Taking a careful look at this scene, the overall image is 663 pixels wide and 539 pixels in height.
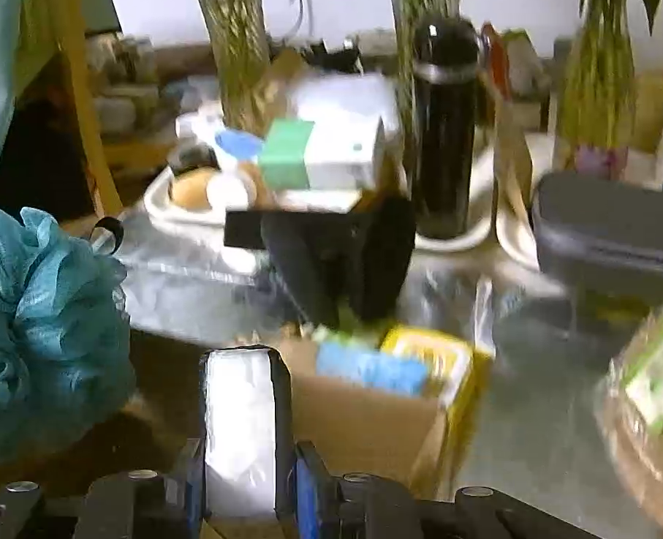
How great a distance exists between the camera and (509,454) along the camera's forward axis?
0.407 metres

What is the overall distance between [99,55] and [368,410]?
1.279 metres

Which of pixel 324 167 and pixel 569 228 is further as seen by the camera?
pixel 324 167

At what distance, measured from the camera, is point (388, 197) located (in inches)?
17.72

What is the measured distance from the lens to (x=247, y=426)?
0.387 feet

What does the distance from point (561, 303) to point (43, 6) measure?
2.855ft

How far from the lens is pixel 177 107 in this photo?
1136 mm

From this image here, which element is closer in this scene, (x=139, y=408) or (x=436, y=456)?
(x=436, y=456)

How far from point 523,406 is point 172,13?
4.092ft

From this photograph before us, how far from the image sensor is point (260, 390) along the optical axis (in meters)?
0.124

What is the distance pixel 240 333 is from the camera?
52.3 cm

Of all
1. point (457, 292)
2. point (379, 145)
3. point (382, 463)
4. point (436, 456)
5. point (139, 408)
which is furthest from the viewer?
point (379, 145)

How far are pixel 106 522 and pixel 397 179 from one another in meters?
0.601

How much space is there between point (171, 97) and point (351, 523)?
4.037 feet

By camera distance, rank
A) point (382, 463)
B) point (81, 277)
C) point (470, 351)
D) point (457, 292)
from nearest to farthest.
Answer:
point (81, 277) → point (382, 463) → point (470, 351) → point (457, 292)

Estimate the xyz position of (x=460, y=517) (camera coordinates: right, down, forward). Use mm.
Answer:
(22, 39, 81)

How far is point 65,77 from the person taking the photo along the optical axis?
82.5cm

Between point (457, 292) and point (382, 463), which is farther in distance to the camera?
point (457, 292)

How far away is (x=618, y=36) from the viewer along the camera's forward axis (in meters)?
0.555

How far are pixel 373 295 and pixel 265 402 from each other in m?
0.339

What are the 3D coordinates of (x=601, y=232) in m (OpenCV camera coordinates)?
(0.258, -0.040, 0.478)

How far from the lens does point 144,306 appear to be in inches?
22.03

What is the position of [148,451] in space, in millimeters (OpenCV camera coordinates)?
(-132, 132, 368)
